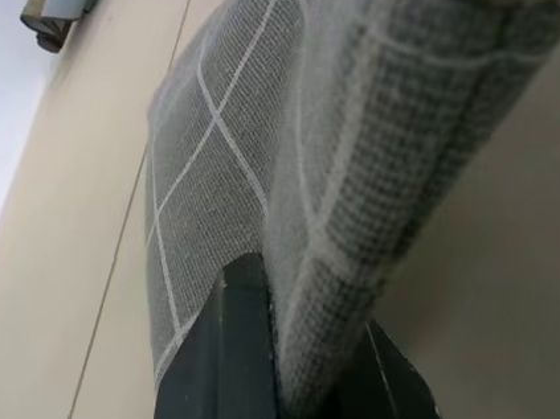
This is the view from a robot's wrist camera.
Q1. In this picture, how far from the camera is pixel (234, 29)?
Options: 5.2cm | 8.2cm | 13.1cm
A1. 13.1cm

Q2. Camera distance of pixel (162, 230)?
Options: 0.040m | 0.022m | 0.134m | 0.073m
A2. 0.134m

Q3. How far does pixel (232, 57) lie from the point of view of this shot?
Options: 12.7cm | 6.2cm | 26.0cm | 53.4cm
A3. 12.7cm

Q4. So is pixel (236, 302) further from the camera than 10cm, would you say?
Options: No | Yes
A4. No

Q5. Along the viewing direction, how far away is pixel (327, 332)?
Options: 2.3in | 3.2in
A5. 2.3in

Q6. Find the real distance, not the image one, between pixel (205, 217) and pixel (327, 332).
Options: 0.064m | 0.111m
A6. 0.064m

